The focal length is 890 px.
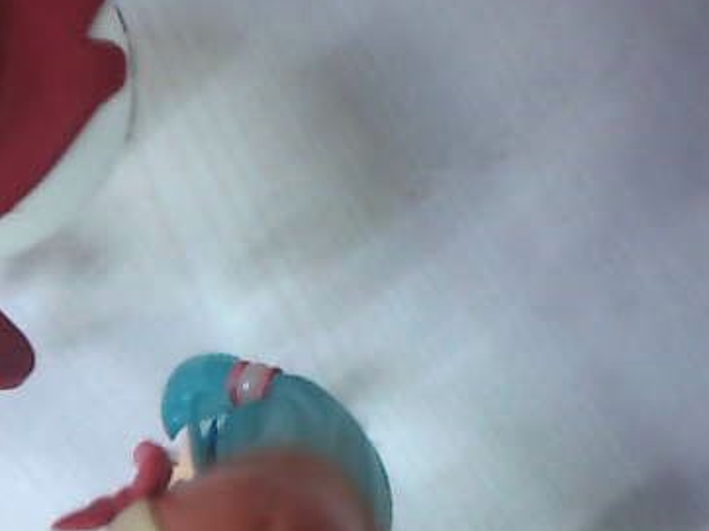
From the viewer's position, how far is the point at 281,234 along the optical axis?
0.200m

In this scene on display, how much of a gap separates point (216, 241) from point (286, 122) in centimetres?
3.1

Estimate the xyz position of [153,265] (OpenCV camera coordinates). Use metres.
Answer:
(-0.045, 0.000, 0.198)

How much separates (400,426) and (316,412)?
0.174ft

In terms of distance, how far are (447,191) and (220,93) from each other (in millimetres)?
56

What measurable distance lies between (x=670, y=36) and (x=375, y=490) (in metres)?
0.126

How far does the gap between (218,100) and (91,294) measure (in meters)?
0.052

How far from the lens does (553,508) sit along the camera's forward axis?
20.0 centimetres

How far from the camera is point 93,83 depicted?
0.451 ft

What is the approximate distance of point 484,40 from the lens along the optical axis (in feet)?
0.669

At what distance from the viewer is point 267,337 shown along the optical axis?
0.198 meters

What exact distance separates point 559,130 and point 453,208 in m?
0.030

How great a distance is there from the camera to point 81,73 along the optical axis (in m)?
0.137

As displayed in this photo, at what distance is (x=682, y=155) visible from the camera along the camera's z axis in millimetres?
204

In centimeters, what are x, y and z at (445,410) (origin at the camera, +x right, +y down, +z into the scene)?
(2.0, 3.2, 19.9)

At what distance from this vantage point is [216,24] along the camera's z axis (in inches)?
7.92

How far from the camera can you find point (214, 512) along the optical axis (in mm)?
109

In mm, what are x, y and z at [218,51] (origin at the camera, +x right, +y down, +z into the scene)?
(-31, -48, 201)
